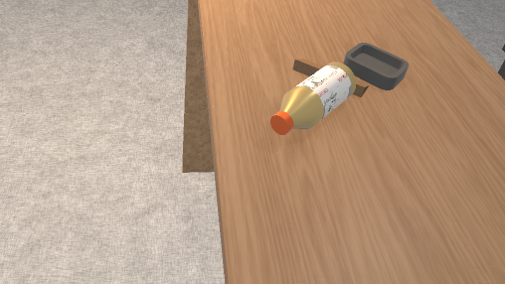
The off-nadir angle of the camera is 48°.
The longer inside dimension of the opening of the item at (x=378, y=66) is 0.084 metres.
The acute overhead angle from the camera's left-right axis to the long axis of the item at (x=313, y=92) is 51°.
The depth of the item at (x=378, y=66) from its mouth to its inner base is 0.018 metres.
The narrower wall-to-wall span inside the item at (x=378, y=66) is 0.064 metres.
